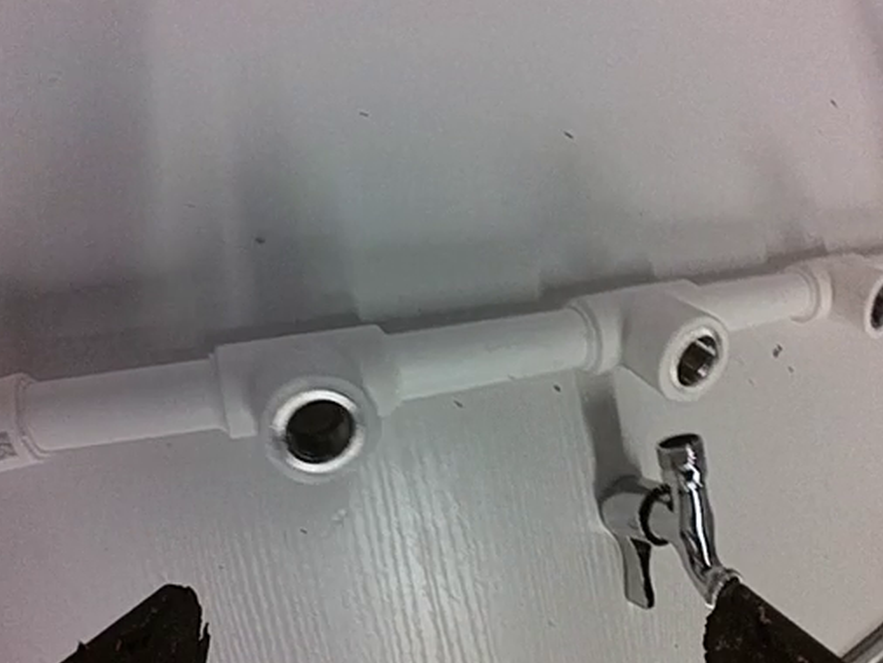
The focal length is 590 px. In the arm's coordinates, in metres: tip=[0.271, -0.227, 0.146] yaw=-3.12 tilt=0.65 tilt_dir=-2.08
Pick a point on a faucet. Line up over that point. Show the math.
Faucet: pixel (686, 508)
Where the gripper would land: (333, 485)
Error right in the picture ≈ 0.132 m
Error up in the picture ≈ -0.011 m
Picture right, in the arm's axes = (cos(yaw), sin(yaw)) = (cos(-3.12), sin(-3.12)) = (-1.000, -0.022)
Picture up, in the arm's axes = (-sin(yaw), cos(yaw)) = (0.022, -1.000)
Move = error right * picture right + error up * picture up = 0.132 * (-1.000, -0.022) + (-0.011) * (0.022, -1.000) = (-0.132, 0.008) m
Goal = tip + move = (0.271, -0.227) + (-0.132, 0.008) = (0.139, -0.219) m
Distance to move = sqrt((-0.132)^2 + 0.008^2) = 0.132 m
Lined up already (within 0.02 m)? 0.132 >= 0.02, so no
